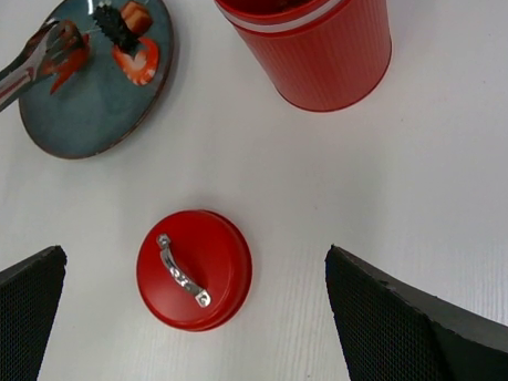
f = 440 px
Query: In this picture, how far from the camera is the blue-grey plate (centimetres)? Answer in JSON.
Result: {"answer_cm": 49}
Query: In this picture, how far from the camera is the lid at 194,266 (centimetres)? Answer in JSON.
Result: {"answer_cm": 38}
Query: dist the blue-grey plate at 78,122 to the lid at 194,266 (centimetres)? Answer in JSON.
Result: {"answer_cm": 22}
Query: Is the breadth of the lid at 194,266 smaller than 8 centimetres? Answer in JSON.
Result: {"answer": false}
